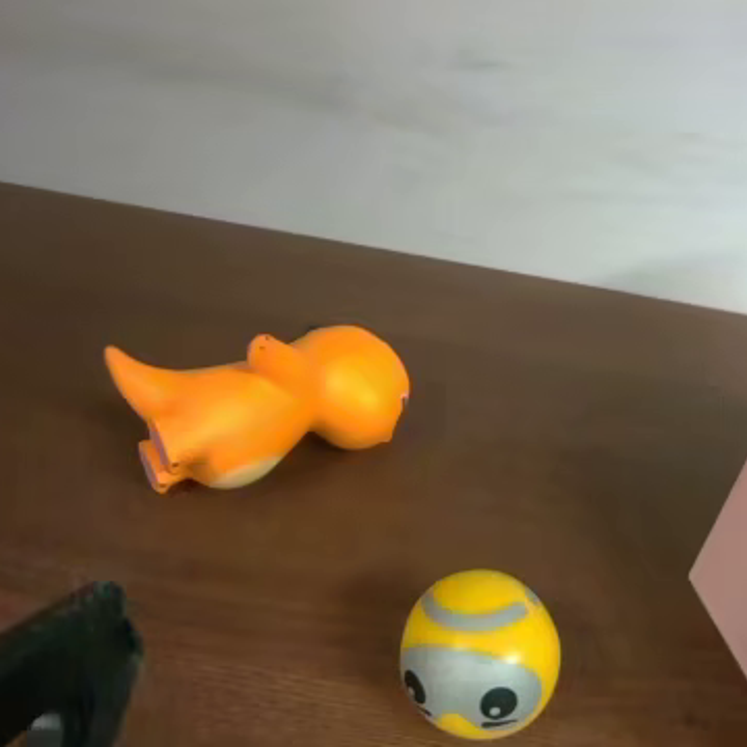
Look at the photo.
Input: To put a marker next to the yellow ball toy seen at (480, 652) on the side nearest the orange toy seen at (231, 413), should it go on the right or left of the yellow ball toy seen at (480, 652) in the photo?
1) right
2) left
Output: 2
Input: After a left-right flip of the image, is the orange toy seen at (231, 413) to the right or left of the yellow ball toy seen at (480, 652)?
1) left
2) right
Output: 2
